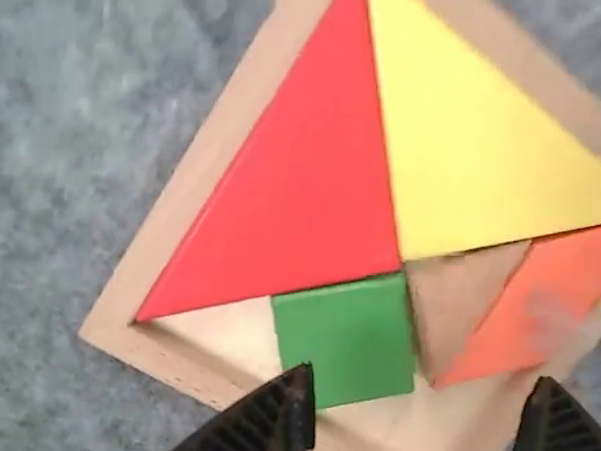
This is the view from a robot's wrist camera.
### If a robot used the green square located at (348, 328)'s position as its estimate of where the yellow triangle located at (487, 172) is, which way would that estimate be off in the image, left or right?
left

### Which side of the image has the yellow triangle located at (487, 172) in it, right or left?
right

